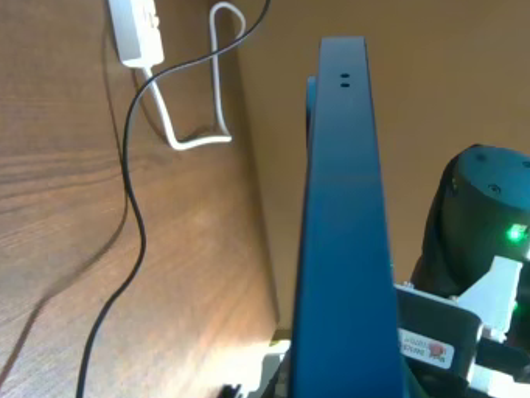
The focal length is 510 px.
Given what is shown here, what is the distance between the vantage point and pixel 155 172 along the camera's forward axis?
1.873ft

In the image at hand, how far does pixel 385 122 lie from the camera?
2.888 feet

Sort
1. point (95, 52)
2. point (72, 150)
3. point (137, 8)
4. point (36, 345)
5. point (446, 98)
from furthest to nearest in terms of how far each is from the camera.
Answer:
point (446, 98) > point (137, 8) > point (95, 52) > point (72, 150) > point (36, 345)

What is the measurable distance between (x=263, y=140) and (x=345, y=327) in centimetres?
89.1

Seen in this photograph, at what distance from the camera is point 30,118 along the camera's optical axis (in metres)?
0.388

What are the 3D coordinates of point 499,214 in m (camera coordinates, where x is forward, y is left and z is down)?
(0.227, -0.112, 0.008)

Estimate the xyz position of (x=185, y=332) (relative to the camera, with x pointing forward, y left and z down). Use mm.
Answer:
(596, 86, 149)

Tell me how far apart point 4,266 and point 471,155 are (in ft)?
0.970

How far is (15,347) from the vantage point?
35.3 cm

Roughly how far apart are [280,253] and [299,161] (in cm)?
18.6

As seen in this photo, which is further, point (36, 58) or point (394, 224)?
point (394, 224)

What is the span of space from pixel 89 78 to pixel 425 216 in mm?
635

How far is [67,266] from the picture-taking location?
41.0 centimetres

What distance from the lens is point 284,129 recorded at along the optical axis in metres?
0.939

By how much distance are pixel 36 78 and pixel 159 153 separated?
19.5cm

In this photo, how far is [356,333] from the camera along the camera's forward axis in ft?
0.235

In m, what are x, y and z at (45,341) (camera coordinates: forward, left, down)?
(0.380, 0.148, 0.098)

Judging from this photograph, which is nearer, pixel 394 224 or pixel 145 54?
pixel 145 54

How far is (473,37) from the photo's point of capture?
0.817 metres

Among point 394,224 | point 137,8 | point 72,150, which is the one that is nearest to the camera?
point 72,150

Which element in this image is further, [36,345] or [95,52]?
[95,52]

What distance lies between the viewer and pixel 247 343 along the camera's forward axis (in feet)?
2.661

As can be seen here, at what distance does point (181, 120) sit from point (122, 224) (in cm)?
20.3
